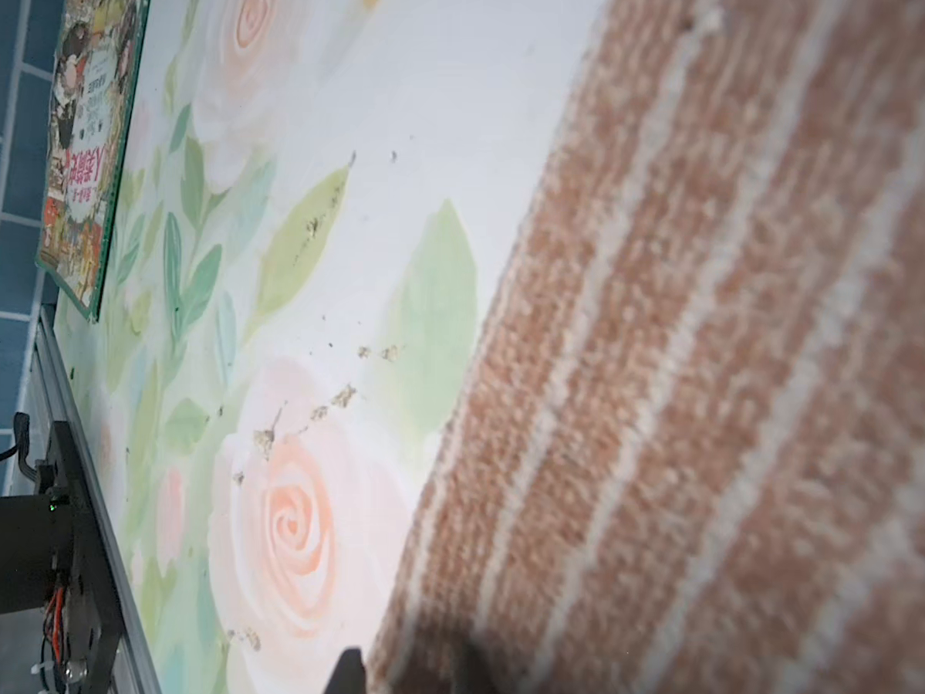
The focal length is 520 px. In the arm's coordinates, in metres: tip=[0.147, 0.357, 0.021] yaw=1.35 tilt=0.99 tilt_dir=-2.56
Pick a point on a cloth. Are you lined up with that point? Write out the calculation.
Cloth: at (771, 532)
Where the gripper would land if it went straight down: (432, 649)
Error right in the picture ≈ 0.057 m
Error up in the picture ≈ 0.027 m
Picture right, in the arm's axes = (cos(yaw), sin(yaw)) = (cos(1.35), sin(1.35)) = (0.219, 0.976)
Picture up, in the arm's axes = (-sin(yaw), cos(yaw)) = (-0.976, 0.219)
Move = error right × picture right + error up × picture up = 0.057 × (0.219, 0.976) + 0.027 × (-0.976, 0.219) = (-0.014, 0.062) m
Target = tip + move = (0.147, 0.357) + (-0.014, 0.062) = (0.133, 0.419) m
Distance to move = √((-0.014)² + 0.062²) = 0.064 m
Lined up (within 0.02 m)? 0.064 ≥ 0.02, so no
